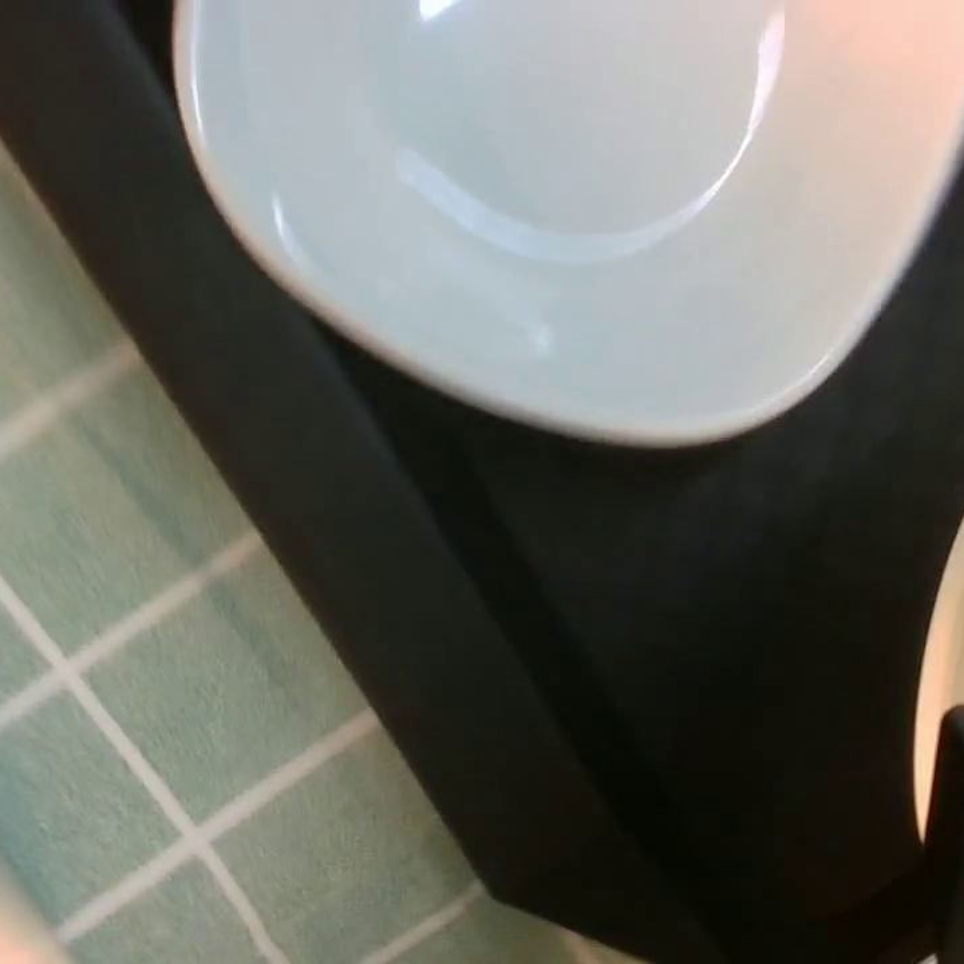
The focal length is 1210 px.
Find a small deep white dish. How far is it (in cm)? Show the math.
Position in the image: (591, 196)
Edges: (229, 222), (927, 222)
Size in pixels = 927 − 229 = 698 px
True size ≈ 11.3 cm
Distance = focal length × true size / size in pixels = 1210 × 11.3 / 698 = 19.6 cm
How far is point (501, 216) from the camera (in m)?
0.210
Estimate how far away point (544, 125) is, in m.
0.210
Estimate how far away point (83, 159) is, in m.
0.186
